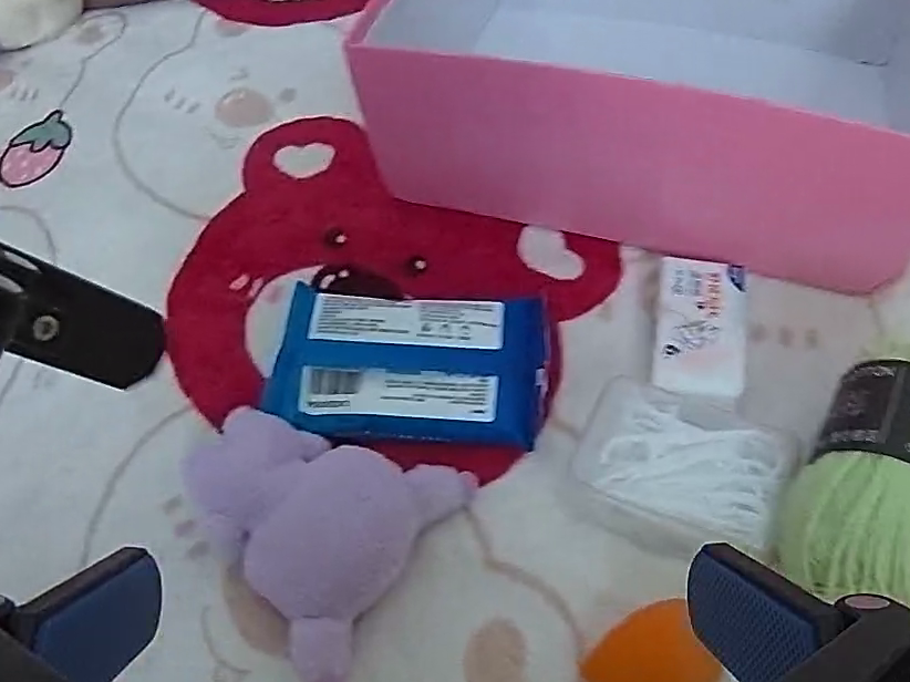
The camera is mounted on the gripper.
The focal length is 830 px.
Suppose each object is pasted where the other one was. Is the orange egg-shaped sponge at column 647, row 662 now to the right or left of the green yarn ball at column 879, row 505?
Right.
If the purple plush at column 320, row 522 started tipping sideways toward the orange egg-shaped sponge at column 647, row 662, which side of the purple plush at column 320, row 522, right or left as the camera sees it, would need a brace?
Right.
Of the green yarn ball at column 879, row 505 and the blue snack packet at column 409, row 367, how many sit further left in the photo than the blue snack packet at column 409, row 367: none or one?
None.
